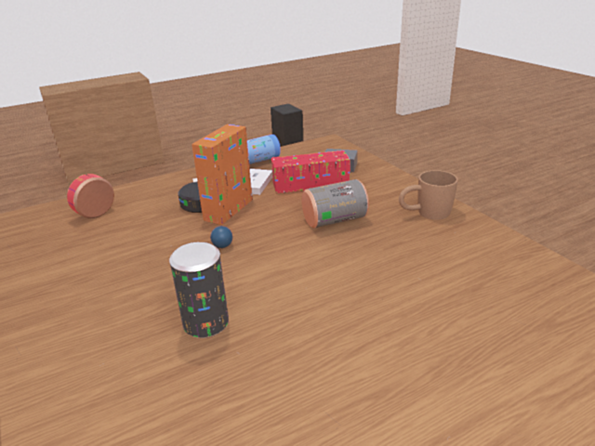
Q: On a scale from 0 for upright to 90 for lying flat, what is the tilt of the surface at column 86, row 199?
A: 0 degrees
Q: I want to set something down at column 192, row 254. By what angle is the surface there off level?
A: 0 degrees
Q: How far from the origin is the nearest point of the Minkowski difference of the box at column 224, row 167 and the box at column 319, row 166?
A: 0.05 metres
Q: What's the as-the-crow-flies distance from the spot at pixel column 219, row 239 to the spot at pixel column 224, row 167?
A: 0.15 metres
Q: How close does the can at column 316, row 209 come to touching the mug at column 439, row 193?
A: 0.06 metres
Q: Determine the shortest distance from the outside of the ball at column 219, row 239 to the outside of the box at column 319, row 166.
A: 0.20 metres
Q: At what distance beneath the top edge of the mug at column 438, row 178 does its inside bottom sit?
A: 0.07 metres
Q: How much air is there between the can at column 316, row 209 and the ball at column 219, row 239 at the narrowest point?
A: 0.15 metres
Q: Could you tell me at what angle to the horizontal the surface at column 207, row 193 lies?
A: 90 degrees
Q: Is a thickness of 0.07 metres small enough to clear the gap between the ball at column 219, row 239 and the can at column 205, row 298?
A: yep
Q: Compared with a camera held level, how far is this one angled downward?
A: 30 degrees
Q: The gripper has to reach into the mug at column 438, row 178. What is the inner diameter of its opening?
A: 0.07 metres
